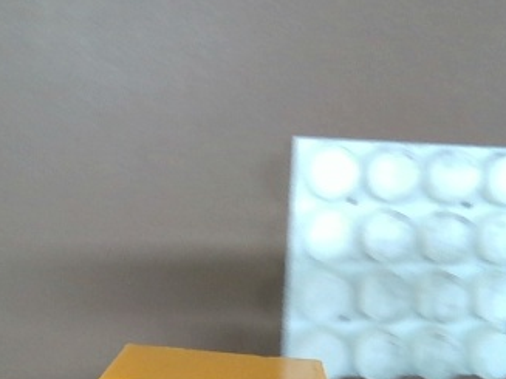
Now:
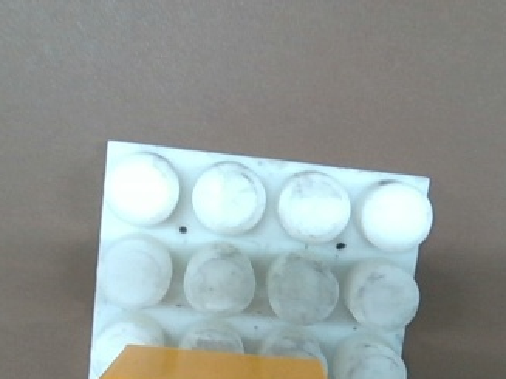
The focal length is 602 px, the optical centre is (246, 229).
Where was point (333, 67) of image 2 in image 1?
[454, 70]
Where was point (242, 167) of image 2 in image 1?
[403, 149]
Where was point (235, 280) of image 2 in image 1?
[404, 234]
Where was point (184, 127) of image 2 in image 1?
[348, 123]
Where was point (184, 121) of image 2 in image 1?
[348, 119]
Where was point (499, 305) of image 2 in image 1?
out of view
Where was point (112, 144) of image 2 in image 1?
[297, 140]
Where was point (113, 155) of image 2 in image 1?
[299, 148]
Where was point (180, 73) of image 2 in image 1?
[343, 83]
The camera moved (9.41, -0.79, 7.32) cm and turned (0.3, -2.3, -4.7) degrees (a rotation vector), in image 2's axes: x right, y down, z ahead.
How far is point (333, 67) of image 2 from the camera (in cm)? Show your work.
In image 1: (454, 70)
Lens distortion: small
With the camera's turn undone = (454, 70) rotated by (-0.3, 2.3, 4.7) degrees = (494, 90)
Parallax in x = 494 - 333 = 161 px
Pixels from centre = 494 - 246 = 248 px
Depth = (focal length · move right - pixels from centre · move ahead) / parallax = (602 · 9.41 - 248 · 7.32) / 161 = (5664.82 - 1815.36) / 161 = 3849.46 / 161 = 23.9 cm
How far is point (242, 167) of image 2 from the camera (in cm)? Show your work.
In image 1: (403, 149)
Lens distortion: small
With the camera's turn undone = (403, 149) rotated by (-0.3, 2.3, 4.7) degrees = (435, 166)
Parallax in x = 435 - 242 = 193 px
Pixels from centre = 435 - 246 = 189 px
Depth = (focal length · move right - pixels from centre · move ahead) / parallax = (602 · 9.41 - 189 · 7.32) / 193 = (5664.82 - 1383.48) / 193 = 4281.34 / 193 = 22.2 cm
